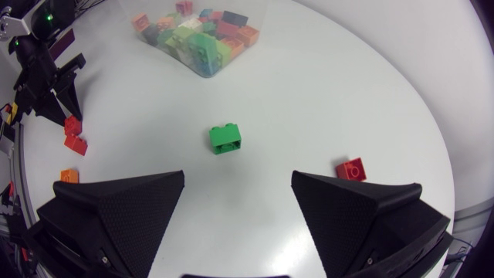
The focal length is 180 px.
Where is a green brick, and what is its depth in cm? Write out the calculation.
Position in the image: (225, 139)
Edge pixels: (210, 142), (240, 134)
Span in the image = √((240 − 210)² + (142 − 134)²) = 31 px
Real span ≈ 3.3 cm
Depth = focal length × real span ÷ span in the image = 180 × 3.3 ÷ 31 = 19.2 cm
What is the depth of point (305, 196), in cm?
9.7
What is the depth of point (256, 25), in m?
0.251
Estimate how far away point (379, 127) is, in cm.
23.3
